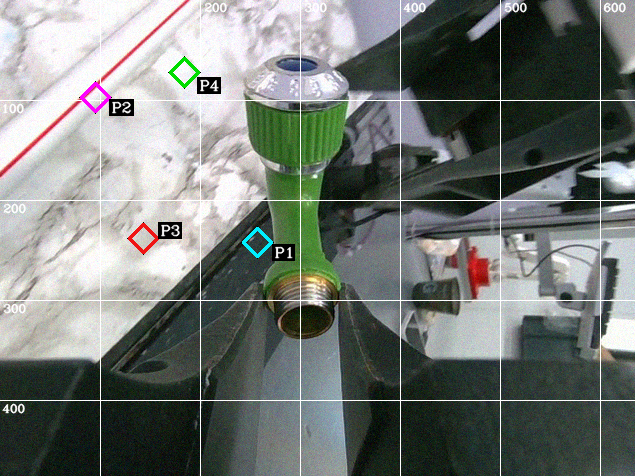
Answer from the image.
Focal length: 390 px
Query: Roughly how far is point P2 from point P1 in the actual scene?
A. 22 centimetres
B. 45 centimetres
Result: A
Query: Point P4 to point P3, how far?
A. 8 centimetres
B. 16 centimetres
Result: B
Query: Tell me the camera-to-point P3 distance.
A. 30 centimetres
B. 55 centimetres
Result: A
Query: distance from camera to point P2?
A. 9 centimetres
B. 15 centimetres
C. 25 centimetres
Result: C
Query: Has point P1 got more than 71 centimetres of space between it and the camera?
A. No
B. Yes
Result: A
